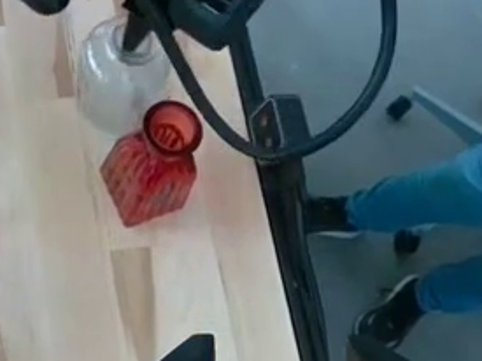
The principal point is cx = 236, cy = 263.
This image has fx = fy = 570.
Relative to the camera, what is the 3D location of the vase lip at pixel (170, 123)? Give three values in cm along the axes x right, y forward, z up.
(-3.9, 34.9, 8.6)
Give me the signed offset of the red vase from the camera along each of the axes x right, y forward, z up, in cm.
(-5.8, 38.0, 6.1)
